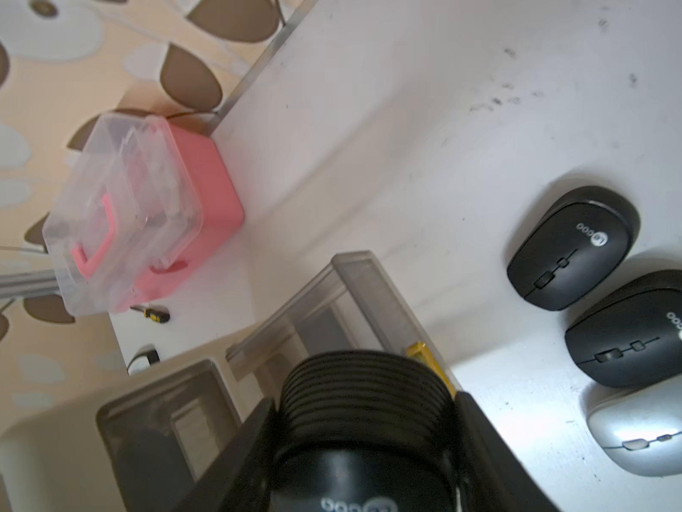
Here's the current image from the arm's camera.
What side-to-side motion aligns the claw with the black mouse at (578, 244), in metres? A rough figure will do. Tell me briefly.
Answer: Just about 0.16 m to the right.
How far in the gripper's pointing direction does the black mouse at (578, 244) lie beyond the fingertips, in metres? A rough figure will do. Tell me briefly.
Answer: Around 0.13 m to go.
